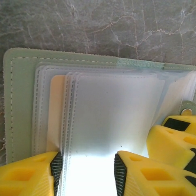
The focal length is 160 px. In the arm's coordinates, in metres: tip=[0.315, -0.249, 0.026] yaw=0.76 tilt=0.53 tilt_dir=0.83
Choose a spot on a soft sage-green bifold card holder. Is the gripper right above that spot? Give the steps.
Soft sage-green bifold card holder: pixel (19, 102)
Going straight down, the gripper lands at: (84, 154)
Offset right in the image ≈ -0.029 m
Offset up in the image ≈ 0.037 m
Image right, in the arm's axes = (cos(yaw), sin(yaw)) = (cos(0.76), sin(0.76)) = (0.725, 0.689)
Image up, in the arm's axes = (-sin(yaw), cos(yaw)) = (-0.689, 0.725)
Move = offset right × image right + offset up × image up = -0.029 × (0.725, 0.689) + 0.037 × (-0.689, 0.725) = (-0.047, 0.007) m
Target = tip + move = (0.315, -0.249) + (-0.047, 0.007) = (0.268, -0.242) m
Distance to move = √((-0.047)² + 0.007²) = 0.048 m
Lined up (within 0.02 m)? 0.048 ≥ 0.02, so no
